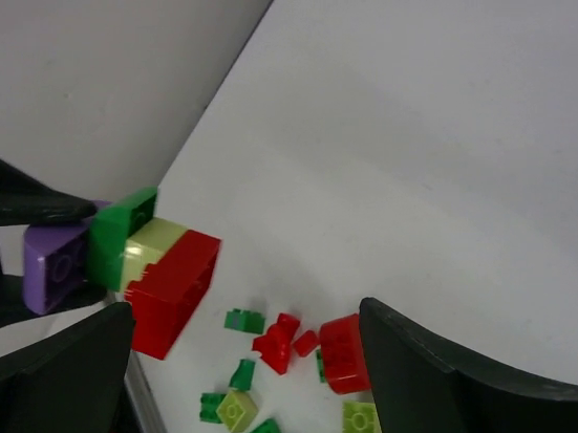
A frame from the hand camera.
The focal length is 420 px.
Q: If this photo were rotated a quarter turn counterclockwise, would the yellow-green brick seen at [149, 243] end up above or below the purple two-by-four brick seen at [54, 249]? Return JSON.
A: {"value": "above"}
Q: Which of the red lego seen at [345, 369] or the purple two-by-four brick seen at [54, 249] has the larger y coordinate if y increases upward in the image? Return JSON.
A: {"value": "the purple two-by-four brick"}
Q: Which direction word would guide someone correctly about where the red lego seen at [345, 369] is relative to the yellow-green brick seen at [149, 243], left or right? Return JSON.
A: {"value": "right"}
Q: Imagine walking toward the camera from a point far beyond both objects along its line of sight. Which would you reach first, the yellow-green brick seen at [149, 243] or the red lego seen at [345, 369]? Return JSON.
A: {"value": "the red lego"}
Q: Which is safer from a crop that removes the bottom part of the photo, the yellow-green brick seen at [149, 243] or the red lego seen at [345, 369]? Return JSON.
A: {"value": "the yellow-green brick"}
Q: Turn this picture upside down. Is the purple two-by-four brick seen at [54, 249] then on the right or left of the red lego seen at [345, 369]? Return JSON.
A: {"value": "right"}
